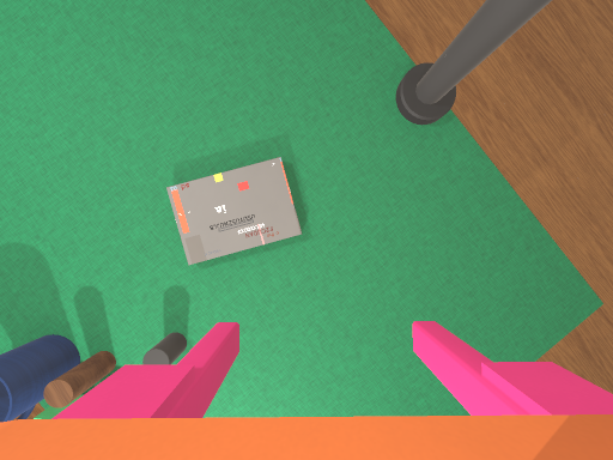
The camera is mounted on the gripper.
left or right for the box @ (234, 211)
From what I can see, left.

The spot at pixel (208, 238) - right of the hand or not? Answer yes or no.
No.

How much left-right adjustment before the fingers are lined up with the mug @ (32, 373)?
Approximately 38.1 centimetres left.

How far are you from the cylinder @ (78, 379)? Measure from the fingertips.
The fingertips are 40.6 centimetres from the cylinder @ (78, 379).

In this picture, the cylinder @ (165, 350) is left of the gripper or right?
Left, that's it.

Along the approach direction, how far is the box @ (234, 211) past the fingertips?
Close to 23.3 centimetres.

